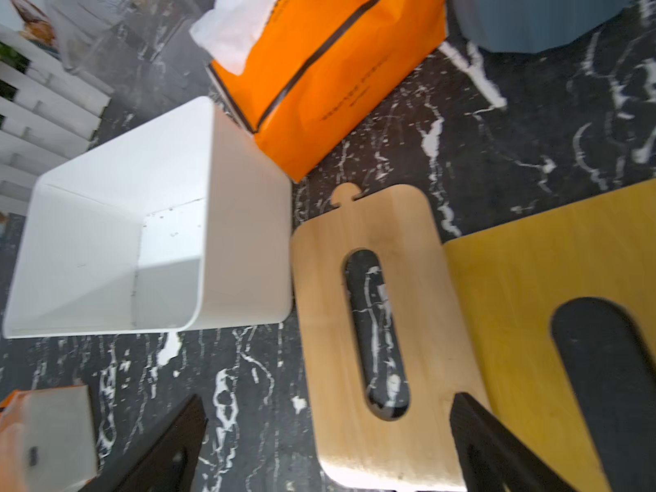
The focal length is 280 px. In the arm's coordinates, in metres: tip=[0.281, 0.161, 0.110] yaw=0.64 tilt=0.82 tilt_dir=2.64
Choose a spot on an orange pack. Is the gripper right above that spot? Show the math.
Orange pack: at (333, 53)
Spot straight below the gripper: (391, 369)
Gap right in the image ≈ -0.012 m
Gap up in the image ≈ 0.177 m
Image right, in the arm's axes = (cos(yaw), sin(yaw)) = (cos(0.64), sin(0.64)) = (0.802, 0.597)
Image up, in the arm's axes = (-sin(yaw), cos(yaw)) = (-0.597, 0.802)
Move = gap right × image right + gap up × image up = -0.012 × (0.802, 0.597) + 0.177 × (-0.597, 0.802) = (-0.115, 0.135) m
New position = tip + move = (0.281, 0.161) + (-0.115, 0.135) = (0.166, 0.296) m
Distance to move = √((-0.115)² + 0.135²) = 0.177 m
Lined up (within 0.02 m)? 0.177 ≥ 0.02, so no
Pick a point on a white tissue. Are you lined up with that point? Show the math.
White tissue: at (229, 29)
Spot straight below the gripper: (391, 369)
Gap right in the image ≈ -0.084 m
Gap up in the image ≈ 0.214 m
Image right, in the arm's axes = (cos(yaw), sin(yaw)) = (cos(0.64), sin(0.64)) = (0.802, 0.597)
Image up, in the arm's axes = (-sin(yaw), cos(yaw)) = (-0.597, 0.802)
Move = gap right × image right + gap up × image up = -0.084 × (0.802, 0.597) + 0.214 × (-0.597, 0.802) = (-0.195, 0.121) m
New position = tip + move = (0.281, 0.161) + (-0.195, 0.121) = (0.086, 0.282) m
Distance to move = √((-0.195)² + 0.121²) = 0.229 m
Lined up (within 0.02 m)? 0.229 ≥ 0.02, so no
